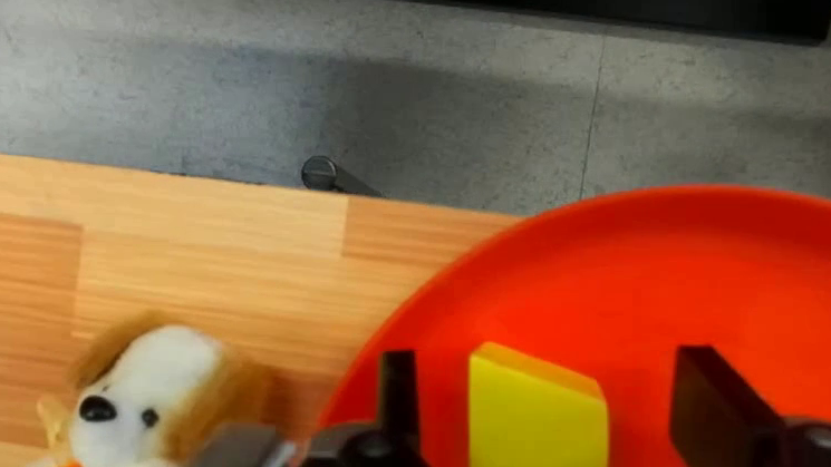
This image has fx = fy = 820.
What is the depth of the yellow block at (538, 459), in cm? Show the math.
Real size: about 3.0 cm
Edges: (469, 459), (607, 459)
Apparent size = 607 - 469 = 138 px
Depth = focal length * real size / apparent size = 820 * 3.0 / 138 = 17.8 cm
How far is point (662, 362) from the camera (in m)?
0.194
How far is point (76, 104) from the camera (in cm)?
80.9
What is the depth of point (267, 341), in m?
0.213
